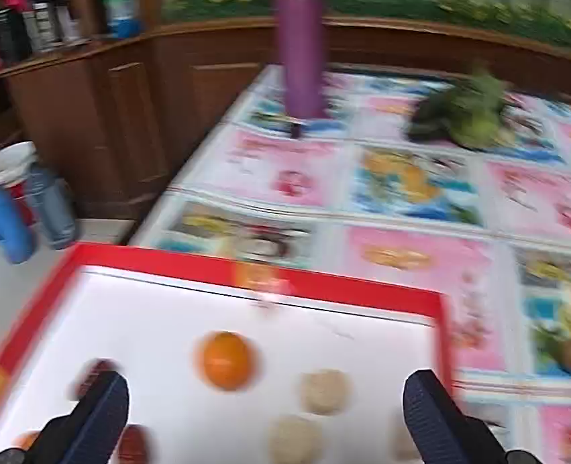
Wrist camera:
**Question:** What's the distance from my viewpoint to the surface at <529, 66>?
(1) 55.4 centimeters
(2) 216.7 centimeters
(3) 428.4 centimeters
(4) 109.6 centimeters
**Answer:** 4

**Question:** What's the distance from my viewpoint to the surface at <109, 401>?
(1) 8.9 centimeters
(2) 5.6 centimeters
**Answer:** 1

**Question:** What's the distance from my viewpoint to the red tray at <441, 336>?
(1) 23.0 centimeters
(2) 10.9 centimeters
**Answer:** 1

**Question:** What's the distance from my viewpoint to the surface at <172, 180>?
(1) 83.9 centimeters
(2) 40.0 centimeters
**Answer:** 2

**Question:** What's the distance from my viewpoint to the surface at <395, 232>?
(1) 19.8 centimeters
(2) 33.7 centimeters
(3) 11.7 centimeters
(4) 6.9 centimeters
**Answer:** 2

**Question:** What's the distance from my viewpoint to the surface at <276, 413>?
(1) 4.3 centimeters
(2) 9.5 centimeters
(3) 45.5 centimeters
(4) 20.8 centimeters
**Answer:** 4

